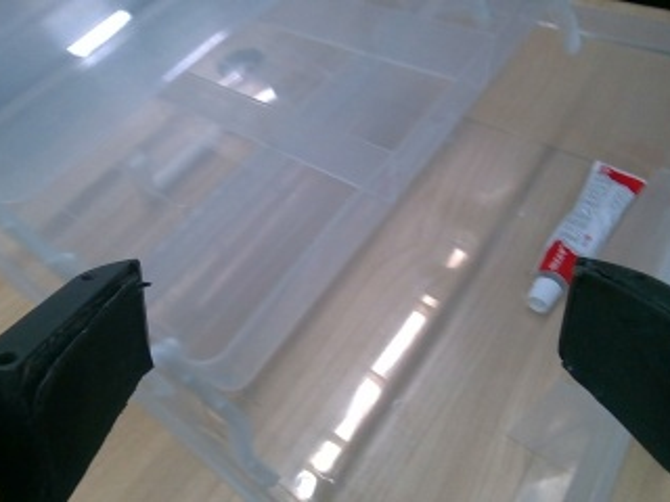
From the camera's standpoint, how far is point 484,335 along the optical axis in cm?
27.9

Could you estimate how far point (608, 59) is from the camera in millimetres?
408

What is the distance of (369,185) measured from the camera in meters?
0.35

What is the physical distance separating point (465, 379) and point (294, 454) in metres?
0.11

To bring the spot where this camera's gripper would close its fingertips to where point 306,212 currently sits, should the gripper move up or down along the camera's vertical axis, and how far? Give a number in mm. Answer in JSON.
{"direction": "up", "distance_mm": 37}

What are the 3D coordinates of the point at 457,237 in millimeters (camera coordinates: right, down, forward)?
(84, -9, 319)

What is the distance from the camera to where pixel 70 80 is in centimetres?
41.8

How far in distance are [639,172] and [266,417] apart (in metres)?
0.31

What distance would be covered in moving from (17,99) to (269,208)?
10.54 inches

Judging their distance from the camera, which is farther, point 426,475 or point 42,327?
point 426,475

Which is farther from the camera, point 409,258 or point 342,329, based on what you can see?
point 409,258

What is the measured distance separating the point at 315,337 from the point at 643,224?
23.0 centimetres

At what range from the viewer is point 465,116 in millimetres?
386

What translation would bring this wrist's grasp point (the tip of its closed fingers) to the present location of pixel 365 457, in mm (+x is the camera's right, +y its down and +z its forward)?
(14, 104, 133)

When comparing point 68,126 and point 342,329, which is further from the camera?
point 68,126

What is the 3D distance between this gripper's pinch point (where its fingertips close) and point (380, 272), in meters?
0.20

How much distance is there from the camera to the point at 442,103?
1.304 ft

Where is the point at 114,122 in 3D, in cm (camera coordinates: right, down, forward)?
(-20.2, -11.8, 40.1)

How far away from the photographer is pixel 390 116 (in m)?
0.40

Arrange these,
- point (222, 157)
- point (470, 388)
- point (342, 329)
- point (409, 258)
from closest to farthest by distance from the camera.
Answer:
point (470, 388), point (342, 329), point (409, 258), point (222, 157)

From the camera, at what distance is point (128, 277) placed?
0.08 m

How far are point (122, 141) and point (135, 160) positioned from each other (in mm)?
27

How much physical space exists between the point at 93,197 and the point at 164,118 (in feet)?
0.33

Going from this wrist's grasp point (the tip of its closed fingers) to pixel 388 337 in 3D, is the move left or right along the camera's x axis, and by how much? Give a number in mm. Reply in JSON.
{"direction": "right", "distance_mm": 31}

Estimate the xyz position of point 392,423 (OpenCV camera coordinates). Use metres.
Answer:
(0.032, 0.096, 0.256)

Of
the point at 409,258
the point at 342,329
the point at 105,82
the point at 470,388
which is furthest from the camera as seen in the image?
the point at 105,82

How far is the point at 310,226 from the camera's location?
33.7 centimetres
